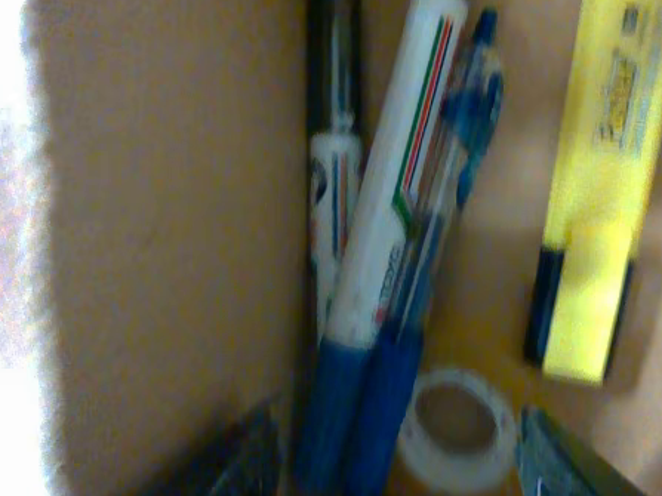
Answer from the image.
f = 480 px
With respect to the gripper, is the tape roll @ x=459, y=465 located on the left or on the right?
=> right
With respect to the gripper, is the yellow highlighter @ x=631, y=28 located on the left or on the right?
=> right
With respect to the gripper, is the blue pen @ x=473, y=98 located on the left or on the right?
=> right
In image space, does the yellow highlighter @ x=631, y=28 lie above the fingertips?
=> yes
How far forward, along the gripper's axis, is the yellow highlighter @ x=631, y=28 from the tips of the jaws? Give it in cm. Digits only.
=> 6.2
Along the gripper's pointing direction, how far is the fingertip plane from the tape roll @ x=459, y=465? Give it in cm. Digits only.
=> 3.1
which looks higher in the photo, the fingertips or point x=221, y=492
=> the fingertips
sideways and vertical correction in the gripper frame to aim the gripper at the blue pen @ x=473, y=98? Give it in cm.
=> 1.9 right and 5.6 up
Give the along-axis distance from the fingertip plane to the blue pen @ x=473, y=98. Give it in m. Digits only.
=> 0.062
